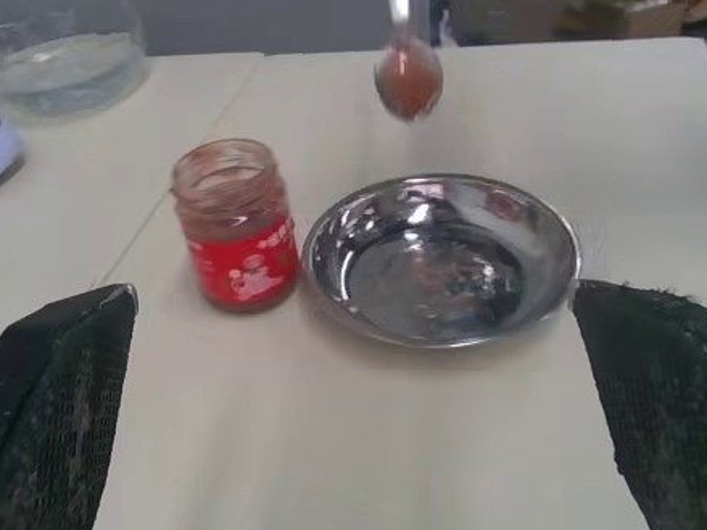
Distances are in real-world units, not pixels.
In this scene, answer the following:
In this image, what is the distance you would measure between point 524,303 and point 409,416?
8.4 cm

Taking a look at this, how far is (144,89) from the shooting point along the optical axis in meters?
0.646

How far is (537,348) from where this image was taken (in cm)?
31.6

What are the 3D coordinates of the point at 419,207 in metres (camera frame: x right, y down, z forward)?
(0.040, -0.035, 0.394)

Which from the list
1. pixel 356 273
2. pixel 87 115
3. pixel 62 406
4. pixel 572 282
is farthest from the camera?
pixel 87 115

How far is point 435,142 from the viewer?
0.478m

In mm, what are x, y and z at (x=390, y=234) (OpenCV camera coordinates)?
(22, -18, 384)

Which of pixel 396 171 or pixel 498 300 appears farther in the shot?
pixel 396 171

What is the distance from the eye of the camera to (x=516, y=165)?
0.440 metres

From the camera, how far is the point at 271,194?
330mm

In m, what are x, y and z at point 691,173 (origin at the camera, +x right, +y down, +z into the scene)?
(0.213, -0.058, 0.415)

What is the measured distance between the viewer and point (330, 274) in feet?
1.172

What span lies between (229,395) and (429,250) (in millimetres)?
141

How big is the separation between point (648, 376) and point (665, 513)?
16 mm

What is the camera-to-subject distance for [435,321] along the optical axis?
12.83 inches

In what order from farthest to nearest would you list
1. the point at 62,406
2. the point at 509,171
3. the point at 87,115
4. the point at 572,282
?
the point at 87,115
the point at 509,171
the point at 572,282
the point at 62,406

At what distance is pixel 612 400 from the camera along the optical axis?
0.301 ft

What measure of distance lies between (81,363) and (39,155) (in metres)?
0.542

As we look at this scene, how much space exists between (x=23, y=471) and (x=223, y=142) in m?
0.290

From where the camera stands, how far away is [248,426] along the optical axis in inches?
11.74

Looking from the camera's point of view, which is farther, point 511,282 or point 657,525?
point 511,282

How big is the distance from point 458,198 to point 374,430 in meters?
0.161

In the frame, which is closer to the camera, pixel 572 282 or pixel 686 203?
pixel 572 282
